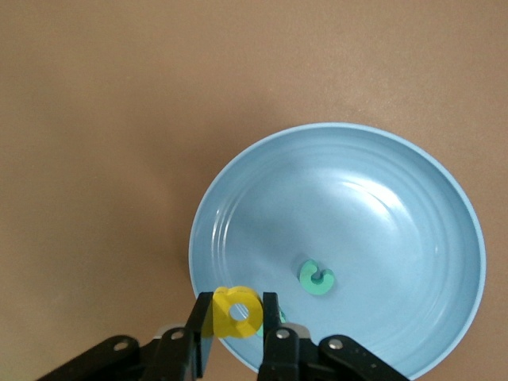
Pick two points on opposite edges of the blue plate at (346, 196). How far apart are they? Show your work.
Physical size: about 18.7 cm
Edge pixels: (213, 181), (482, 290)
Size in the image = sqrt((482 - 213)^2 + (290 - 181)^2) = 290 px
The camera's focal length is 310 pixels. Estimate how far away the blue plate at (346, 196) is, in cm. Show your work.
Distance from the camera = focal length * physical size / size in the image = 310 * 18.7 / 290 = 20.0 cm
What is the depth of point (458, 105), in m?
0.202
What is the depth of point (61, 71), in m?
0.247
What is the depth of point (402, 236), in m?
0.218
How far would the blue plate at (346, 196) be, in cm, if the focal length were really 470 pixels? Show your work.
Distance from the camera = focal length * physical size / size in the image = 470 * 18.7 / 290 = 30.3 cm
